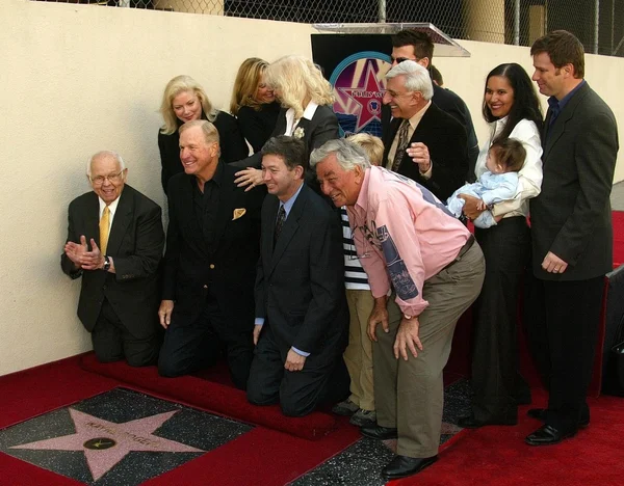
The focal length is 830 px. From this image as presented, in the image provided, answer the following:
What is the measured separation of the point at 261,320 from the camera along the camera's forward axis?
14.5 ft

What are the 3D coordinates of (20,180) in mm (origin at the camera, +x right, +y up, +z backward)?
(-1654, 357, -4711)

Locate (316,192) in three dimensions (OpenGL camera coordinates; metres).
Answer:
(0.02, 0.27, -4.37)

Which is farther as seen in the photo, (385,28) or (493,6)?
(493,6)

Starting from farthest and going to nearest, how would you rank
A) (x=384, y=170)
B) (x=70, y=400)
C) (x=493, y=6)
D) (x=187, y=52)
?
1. (x=493, y=6)
2. (x=187, y=52)
3. (x=70, y=400)
4. (x=384, y=170)

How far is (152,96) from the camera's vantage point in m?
5.37

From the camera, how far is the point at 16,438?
3.99 meters

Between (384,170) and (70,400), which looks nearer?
(384,170)

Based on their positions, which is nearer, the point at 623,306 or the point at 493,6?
the point at 623,306

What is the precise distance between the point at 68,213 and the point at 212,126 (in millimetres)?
1073

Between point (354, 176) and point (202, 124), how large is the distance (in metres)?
1.31

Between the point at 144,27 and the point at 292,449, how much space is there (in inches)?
113

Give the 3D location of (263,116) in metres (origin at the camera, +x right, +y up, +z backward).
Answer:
(-0.29, 0.75, -4.93)

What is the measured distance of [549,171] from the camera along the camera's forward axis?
3795mm

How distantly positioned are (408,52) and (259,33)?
190 cm

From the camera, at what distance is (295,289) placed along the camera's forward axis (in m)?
4.17

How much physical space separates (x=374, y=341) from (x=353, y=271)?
44 centimetres

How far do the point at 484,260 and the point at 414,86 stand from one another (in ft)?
3.00

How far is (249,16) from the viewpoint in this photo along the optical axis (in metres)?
7.56

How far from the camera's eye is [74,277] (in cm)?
489

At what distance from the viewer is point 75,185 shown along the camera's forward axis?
197 inches

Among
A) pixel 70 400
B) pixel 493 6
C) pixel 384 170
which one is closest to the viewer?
pixel 384 170

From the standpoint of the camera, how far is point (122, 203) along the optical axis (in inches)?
191
